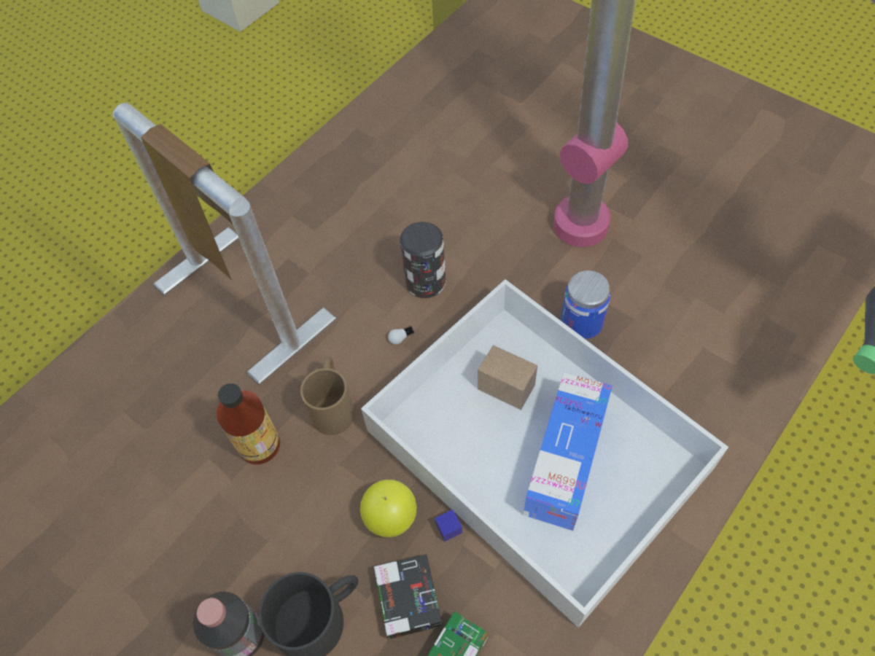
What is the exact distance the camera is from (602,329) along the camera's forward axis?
4.156 feet

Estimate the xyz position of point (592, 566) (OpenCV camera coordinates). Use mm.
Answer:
(206, 318, 1073)

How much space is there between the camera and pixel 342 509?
1132mm

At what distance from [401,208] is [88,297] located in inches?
43.53

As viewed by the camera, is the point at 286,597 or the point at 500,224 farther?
the point at 500,224

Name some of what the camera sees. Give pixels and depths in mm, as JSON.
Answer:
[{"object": "box", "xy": [567, 451], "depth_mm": 1084}, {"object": "jar", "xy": [586, 303], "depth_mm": 1174}]

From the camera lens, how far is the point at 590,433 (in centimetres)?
109.6

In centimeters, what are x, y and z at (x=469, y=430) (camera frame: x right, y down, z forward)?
(4.8, 15.0, 118.3)

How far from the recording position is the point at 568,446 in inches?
42.83

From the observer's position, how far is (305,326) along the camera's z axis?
1279mm

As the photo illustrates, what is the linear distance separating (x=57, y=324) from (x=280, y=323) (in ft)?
3.787

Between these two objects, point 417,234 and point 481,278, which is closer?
point 417,234

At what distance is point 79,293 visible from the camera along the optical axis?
211.6 centimetres

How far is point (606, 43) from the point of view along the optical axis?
1.024 m

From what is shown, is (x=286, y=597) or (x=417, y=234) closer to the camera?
(x=286, y=597)

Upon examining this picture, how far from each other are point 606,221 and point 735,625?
88.4 cm

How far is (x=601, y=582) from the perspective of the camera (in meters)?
1.062

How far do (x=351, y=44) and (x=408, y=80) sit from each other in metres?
1.107
